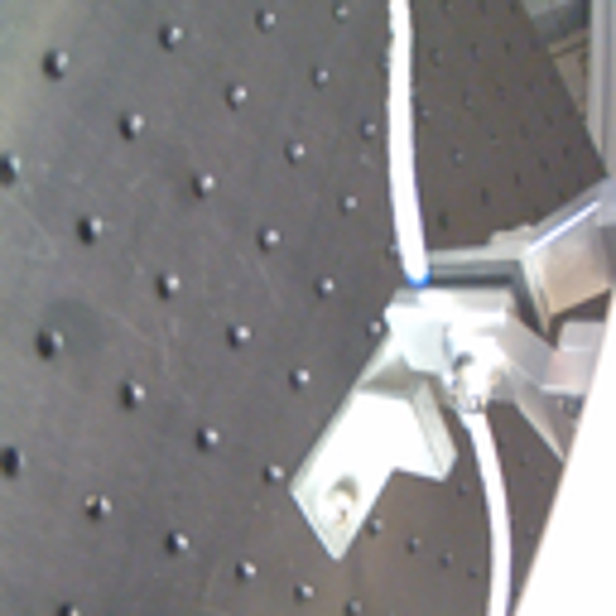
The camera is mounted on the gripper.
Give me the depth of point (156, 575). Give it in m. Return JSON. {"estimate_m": 0.129}
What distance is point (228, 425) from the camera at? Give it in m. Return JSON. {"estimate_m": 0.144}
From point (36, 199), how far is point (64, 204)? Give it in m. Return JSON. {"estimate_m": 0.008}
